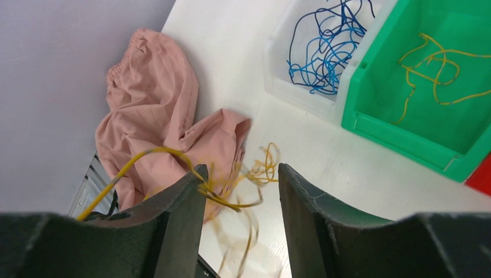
> Along the gripper's pointing direction, would the green bin at (405, 139) lie beyond a 3 centimetres advance? Yes or no?
yes
> My fingers vs the green bin at (405, 139): how far apart, left to right (cm)?
Probably 15.8 centimetres to the right.
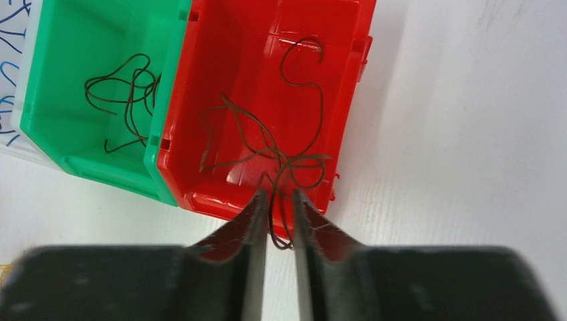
> Along the gripper's pointing direction, would the red bin at (221, 80) lie beyond a 5 centimetres advance? Yes or no?
yes
> My fingers vs the red bin at (221, 80): how far apart, left to right (cm)?
Probably 4.8 centimetres to the left.
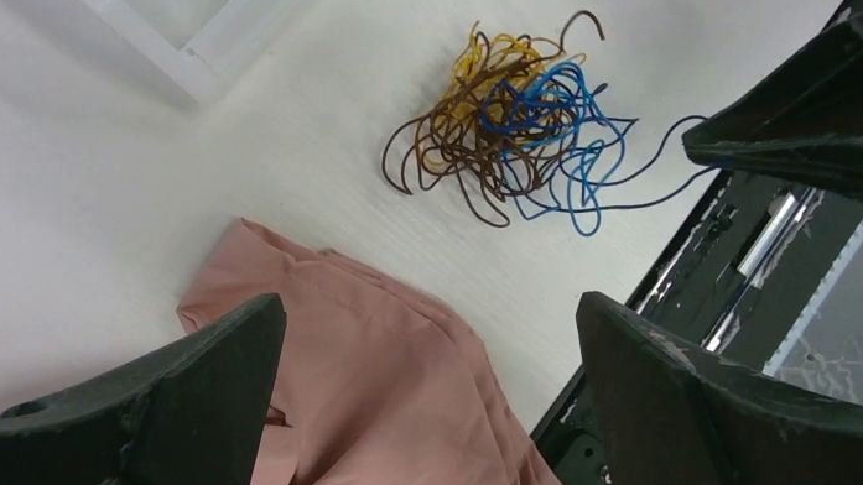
> Along the gripper's pointing direction, would the pink cloth at (374, 406) lie beyond a 7 centimetres advance? Yes or no?
no
> My fingers vs the pink cloth at (374, 406): how far apart, left to right (cm)?
Probably 3.3 centimetres to the left.
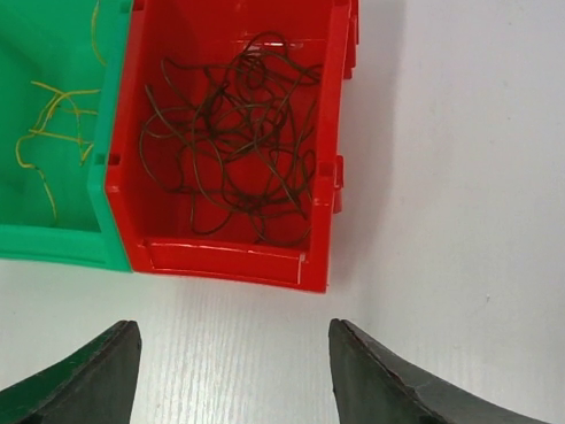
> Along the gripper's pointing direction, would the red bin at (233, 257) lie beyond a 4 centimetres advance? Yes or no?
yes
